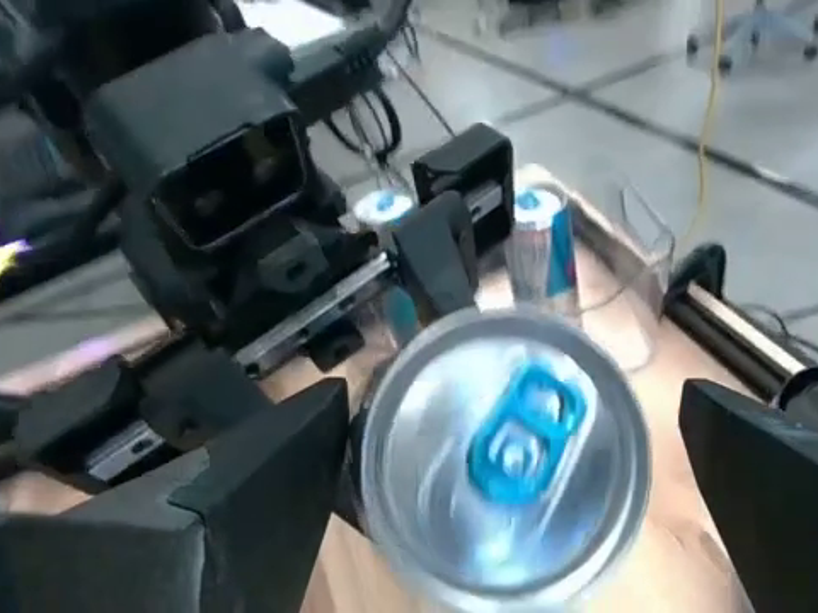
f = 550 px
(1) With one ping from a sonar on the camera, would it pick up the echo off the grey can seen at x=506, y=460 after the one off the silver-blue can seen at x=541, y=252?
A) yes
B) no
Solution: B)
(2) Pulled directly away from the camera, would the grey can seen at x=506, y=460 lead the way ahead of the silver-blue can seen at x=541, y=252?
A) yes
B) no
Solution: B)
